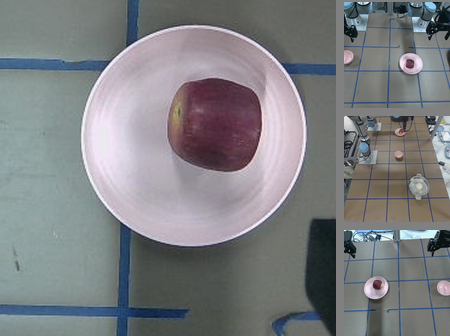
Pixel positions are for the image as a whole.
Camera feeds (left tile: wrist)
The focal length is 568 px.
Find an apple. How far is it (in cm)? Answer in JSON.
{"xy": [217, 125], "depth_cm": 43.7}
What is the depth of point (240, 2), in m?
0.51
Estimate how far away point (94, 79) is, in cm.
51.9
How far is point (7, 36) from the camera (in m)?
0.52
